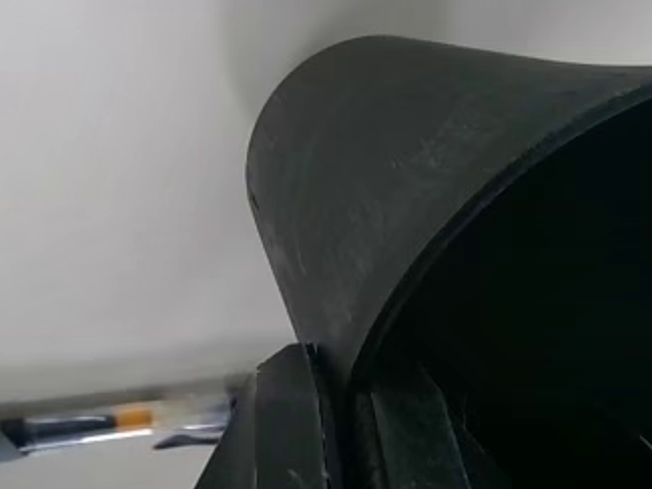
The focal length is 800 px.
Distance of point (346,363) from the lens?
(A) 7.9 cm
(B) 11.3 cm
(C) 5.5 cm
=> (A)
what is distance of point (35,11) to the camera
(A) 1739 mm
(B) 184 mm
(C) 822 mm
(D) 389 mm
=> (B)
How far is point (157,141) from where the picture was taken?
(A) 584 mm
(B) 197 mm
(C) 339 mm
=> (B)
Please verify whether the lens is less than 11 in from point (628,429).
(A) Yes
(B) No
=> (A)
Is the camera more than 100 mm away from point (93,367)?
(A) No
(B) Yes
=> (B)
